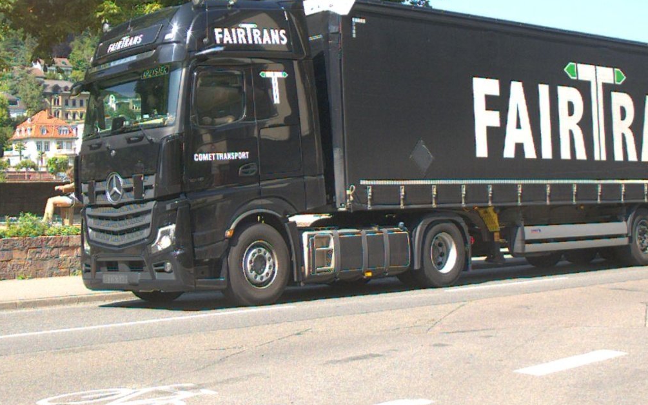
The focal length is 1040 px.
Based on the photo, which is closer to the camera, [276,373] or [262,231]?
[276,373]

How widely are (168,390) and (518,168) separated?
10.9 m

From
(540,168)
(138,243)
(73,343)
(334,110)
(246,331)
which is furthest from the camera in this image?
(540,168)

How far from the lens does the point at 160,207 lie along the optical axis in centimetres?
1325

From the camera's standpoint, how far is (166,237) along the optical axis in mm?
13104

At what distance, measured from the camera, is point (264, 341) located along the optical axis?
10063 millimetres

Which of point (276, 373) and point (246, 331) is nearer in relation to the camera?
point (276, 373)

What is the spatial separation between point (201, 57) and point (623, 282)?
719cm

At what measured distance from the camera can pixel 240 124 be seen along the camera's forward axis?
1357 cm

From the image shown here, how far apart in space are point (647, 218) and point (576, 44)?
3662 mm

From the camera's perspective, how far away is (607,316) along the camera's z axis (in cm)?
1195

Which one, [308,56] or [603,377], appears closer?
[603,377]

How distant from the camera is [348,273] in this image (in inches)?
577

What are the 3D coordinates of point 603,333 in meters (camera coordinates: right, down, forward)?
(2.74, 1.23, 10.62)

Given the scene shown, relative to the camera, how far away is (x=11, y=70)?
21.2 m

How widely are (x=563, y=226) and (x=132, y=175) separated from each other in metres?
8.07

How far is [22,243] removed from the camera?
17.5 metres

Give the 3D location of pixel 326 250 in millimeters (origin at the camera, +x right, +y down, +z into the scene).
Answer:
(28, 624, 14277)

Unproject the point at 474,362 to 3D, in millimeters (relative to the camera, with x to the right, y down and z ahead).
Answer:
(1282, 1300, 9091)

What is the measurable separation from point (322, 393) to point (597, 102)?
12861 millimetres

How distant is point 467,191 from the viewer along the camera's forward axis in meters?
16.2

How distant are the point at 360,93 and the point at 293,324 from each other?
4.61 m

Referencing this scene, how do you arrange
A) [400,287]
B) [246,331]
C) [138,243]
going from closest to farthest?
[246,331] → [138,243] → [400,287]
